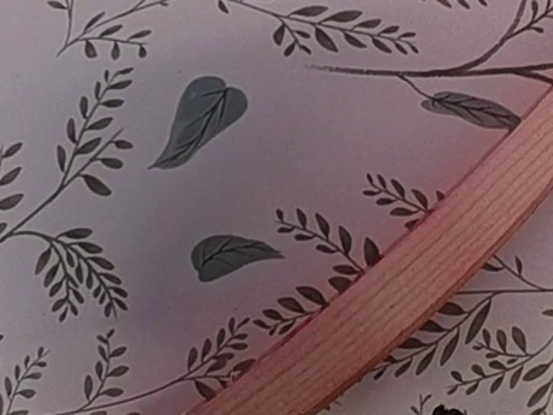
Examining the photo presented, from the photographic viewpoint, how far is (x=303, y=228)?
0.414 feet

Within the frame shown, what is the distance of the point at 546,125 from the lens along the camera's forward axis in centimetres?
10.8

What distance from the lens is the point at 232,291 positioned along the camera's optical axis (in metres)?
0.12

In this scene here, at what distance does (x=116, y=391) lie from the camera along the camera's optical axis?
0.12 metres

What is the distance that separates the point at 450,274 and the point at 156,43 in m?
0.10

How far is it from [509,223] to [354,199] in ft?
0.14

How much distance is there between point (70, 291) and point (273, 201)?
0.206ft

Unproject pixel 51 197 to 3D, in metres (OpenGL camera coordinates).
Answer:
(-0.066, 0.003, -0.131)

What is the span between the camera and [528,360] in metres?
0.12

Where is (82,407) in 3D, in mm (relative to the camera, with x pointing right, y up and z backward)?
(-54, -57, -121)

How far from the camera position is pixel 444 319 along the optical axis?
0.12m

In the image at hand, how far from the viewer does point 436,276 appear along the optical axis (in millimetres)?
103

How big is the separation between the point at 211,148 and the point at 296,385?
6.7 cm

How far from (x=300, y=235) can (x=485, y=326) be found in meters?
0.06

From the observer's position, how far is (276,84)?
0.437ft

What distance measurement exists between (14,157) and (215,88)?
6.7 centimetres

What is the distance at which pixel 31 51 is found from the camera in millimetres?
141

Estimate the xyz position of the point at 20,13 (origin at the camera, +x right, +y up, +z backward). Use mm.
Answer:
(-89, 69, -144)
